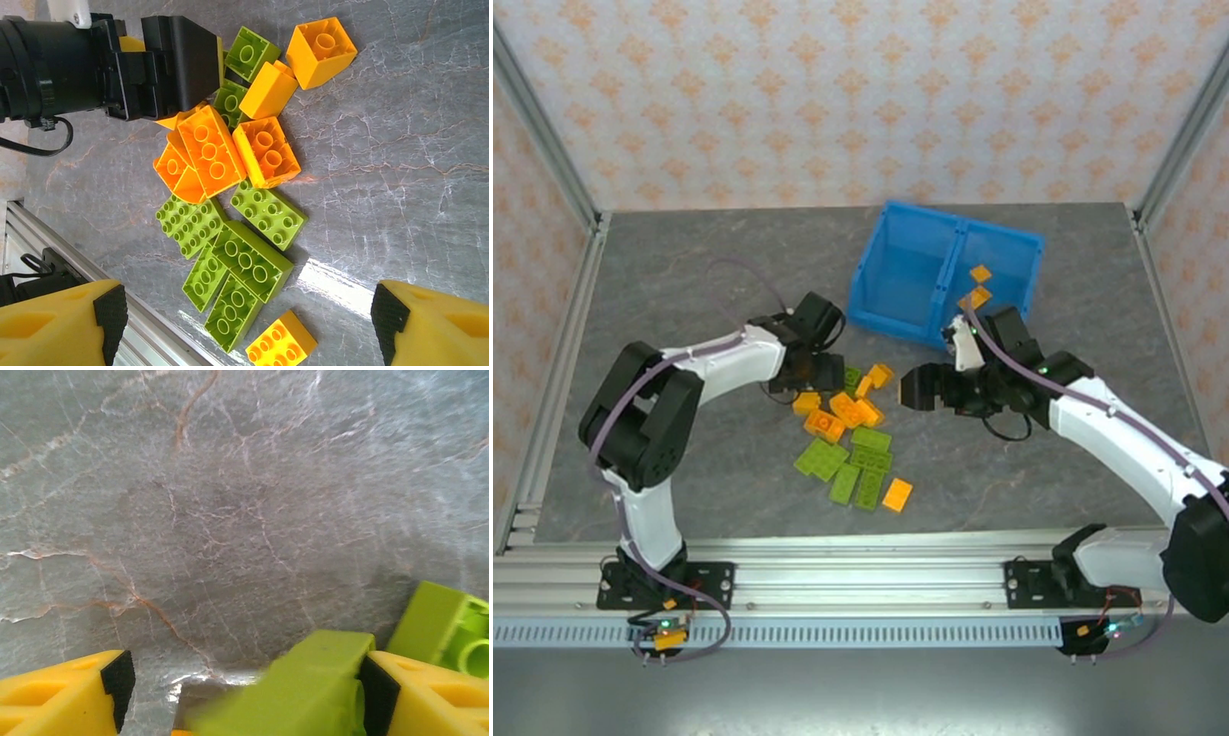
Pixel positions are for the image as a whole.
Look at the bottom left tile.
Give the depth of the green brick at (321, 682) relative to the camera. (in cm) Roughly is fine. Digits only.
8
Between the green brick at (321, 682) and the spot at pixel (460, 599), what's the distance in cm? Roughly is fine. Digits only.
5
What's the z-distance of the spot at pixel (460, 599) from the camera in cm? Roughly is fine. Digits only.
9
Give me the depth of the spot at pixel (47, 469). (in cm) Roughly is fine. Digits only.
9
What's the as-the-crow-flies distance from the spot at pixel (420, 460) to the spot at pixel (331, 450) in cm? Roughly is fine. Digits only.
3
